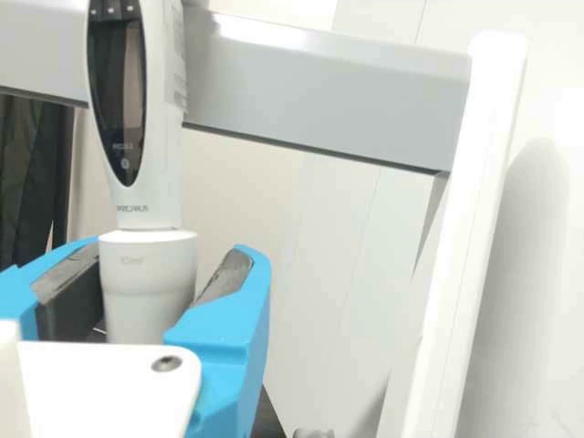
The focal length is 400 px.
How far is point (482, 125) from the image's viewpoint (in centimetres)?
16.0

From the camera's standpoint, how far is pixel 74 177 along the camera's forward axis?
1.013 m

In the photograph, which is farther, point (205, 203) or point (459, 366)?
point (205, 203)

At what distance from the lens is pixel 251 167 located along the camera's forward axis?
3.157 feet

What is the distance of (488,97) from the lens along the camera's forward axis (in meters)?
0.160

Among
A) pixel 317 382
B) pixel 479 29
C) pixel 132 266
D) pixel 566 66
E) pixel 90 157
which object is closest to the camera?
pixel 132 266

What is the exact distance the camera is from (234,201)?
98.4cm

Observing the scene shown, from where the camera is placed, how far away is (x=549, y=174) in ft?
0.614

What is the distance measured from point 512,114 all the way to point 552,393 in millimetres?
123

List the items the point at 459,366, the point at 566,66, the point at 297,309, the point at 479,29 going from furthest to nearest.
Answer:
the point at 297,309 → the point at 479,29 → the point at 566,66 → the point at 459,366

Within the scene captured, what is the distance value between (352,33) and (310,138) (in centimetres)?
24.6

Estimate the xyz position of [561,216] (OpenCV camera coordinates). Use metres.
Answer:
(0.119, -0.001, 0.180)

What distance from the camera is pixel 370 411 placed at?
27.5 cm

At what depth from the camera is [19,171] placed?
1.006m

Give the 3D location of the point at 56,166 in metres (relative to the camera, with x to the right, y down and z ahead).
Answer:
(-0.592, -0.129, 0.994)

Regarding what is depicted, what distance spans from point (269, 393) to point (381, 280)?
9.52 inches

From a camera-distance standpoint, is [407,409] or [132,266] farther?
[407,409]

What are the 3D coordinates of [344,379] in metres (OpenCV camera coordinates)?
(0.038, 0.125, 0.310)

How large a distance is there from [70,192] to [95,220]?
0.301 ft

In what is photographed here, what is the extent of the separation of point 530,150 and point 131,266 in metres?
0.188

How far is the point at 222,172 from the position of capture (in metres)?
0.979

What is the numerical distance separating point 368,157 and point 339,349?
0.201 meters

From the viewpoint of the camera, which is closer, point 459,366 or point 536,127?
point 459,366
